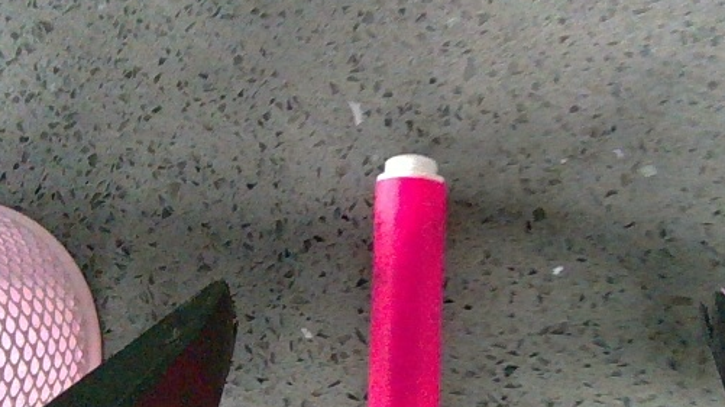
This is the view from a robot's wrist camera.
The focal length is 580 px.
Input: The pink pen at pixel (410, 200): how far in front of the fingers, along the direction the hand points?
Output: About 3.1 cm.
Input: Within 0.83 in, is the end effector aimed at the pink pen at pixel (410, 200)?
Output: Yes.
